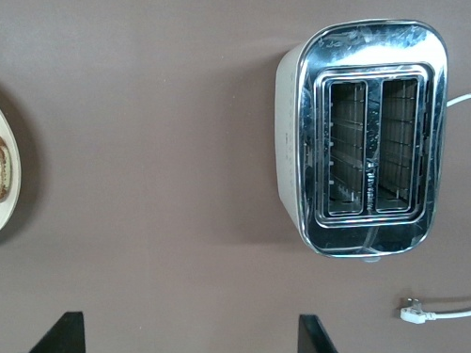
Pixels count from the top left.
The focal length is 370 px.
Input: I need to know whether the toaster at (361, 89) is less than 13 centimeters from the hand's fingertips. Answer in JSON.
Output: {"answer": false}
